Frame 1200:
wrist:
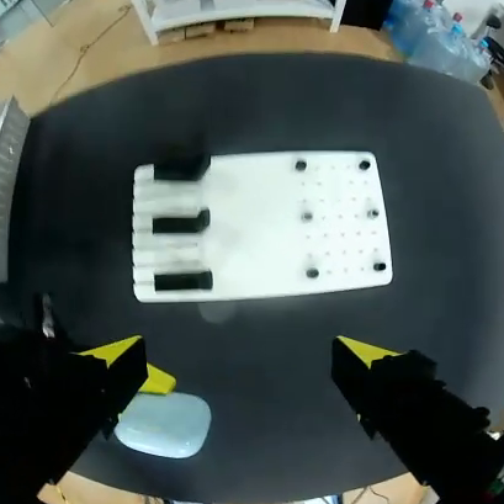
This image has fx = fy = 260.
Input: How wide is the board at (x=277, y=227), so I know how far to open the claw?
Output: 16.4 centimetres, roughly.
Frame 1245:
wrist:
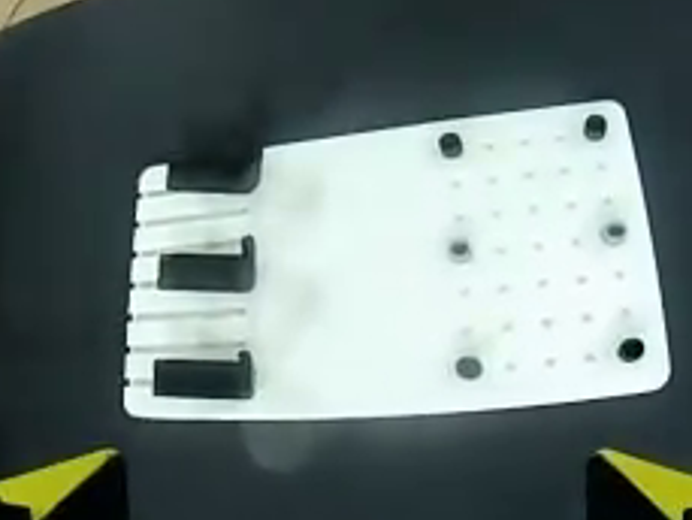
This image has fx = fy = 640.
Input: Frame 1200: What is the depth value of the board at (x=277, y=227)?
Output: 27.9 centimetres or so.
